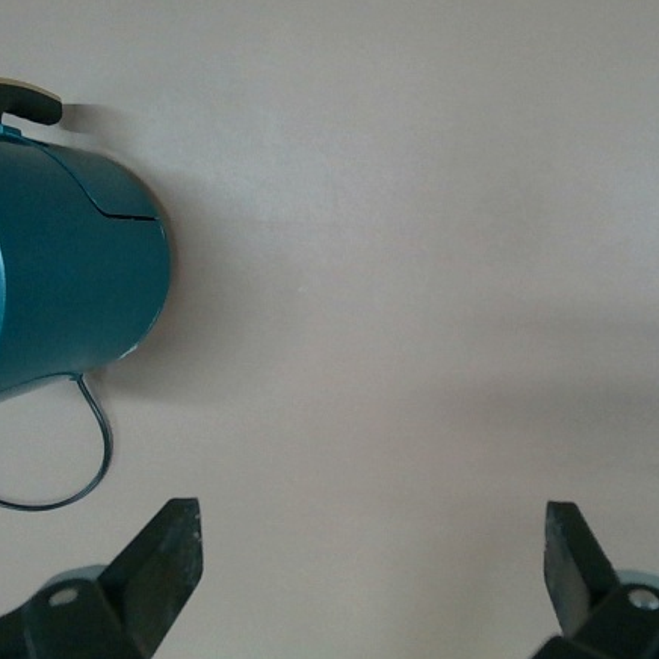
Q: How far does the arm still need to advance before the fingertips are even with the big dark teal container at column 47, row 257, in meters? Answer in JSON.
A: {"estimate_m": 0.260}
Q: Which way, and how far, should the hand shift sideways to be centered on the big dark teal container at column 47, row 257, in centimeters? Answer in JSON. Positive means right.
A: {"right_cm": -25.0}
